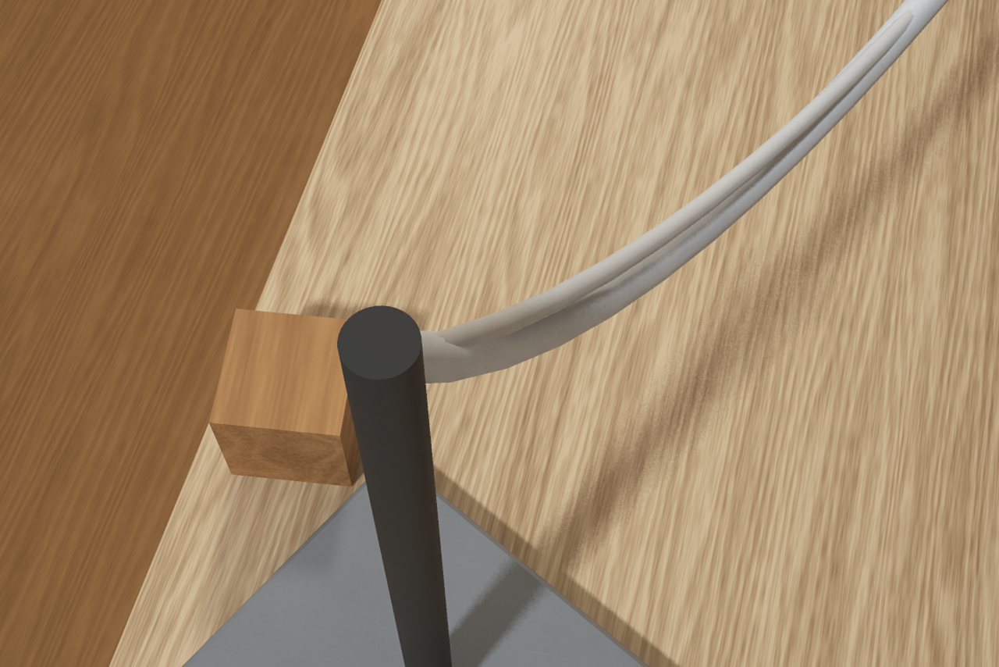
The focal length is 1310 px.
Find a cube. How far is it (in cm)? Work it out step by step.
Pixel: (285, 400)
Endpoints: (279, 479), (296, 315)
Size in pixels = √((296 − 279)² + (479 − 315)²) = 165 px
Physical size ≈ 5.6 cm
Depth = focal length × physical size ÷ size in pixels = 1310 × 5.6 ÷ 165 = 44.5 cm
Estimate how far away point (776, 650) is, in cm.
41.5
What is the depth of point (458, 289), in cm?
47.9
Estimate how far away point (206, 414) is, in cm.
134.4
